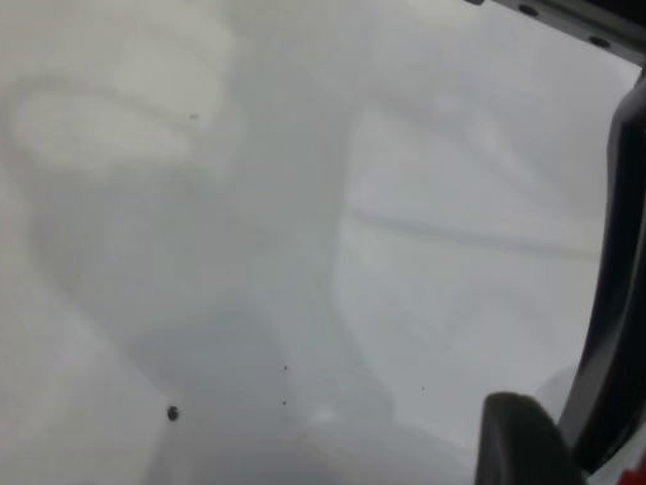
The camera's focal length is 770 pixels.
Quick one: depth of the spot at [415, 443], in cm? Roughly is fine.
around 30 centimeters

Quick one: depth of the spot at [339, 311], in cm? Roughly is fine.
around 30 centimeters

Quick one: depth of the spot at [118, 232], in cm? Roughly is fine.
around 25 centimeters

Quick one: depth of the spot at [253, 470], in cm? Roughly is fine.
around 25 centimeters

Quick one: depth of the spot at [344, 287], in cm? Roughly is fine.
around 30 centimeters

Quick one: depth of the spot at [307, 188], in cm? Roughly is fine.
around 31 centimeters

